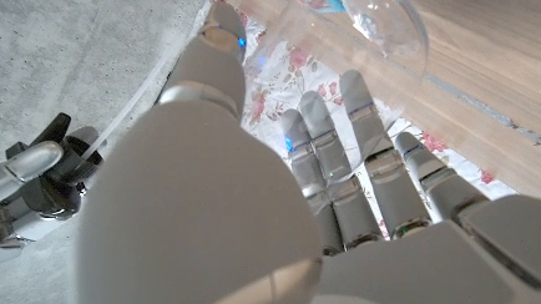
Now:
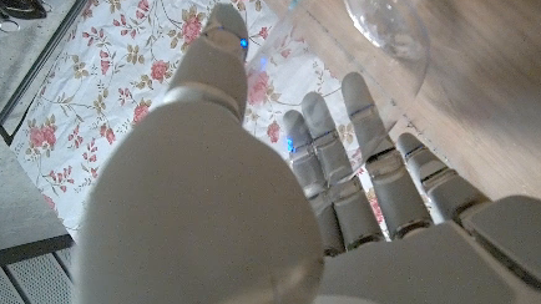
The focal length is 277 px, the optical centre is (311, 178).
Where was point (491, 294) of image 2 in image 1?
on the gripper
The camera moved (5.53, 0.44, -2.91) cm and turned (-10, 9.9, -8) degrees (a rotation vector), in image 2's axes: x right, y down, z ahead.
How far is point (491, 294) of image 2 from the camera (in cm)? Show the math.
Same point in image 1: it moves with the camera, so can't triangulate
Estimated depth ≈ 5.5 cm
